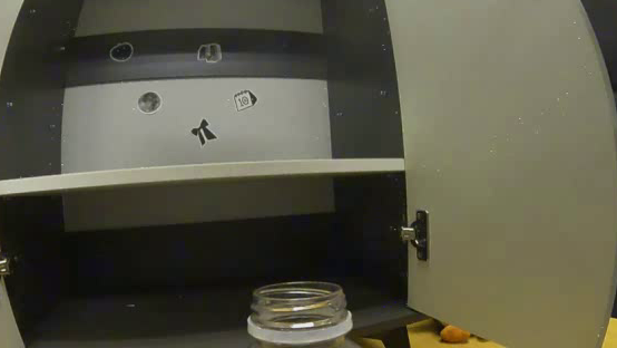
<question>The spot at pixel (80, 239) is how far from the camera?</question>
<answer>around 19.2 in</answer>
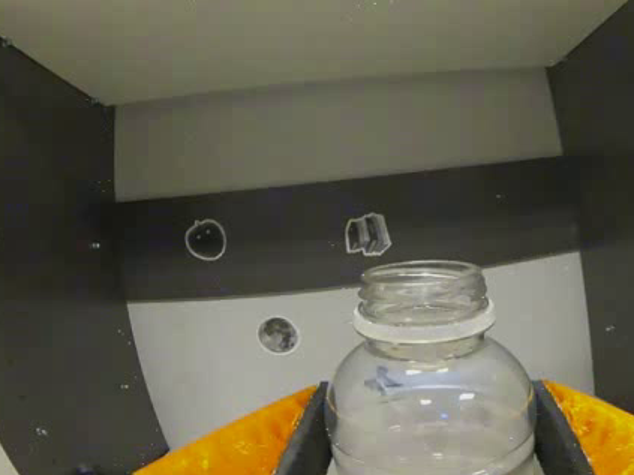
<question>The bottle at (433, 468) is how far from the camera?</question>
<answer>around 4.3 in</answer>
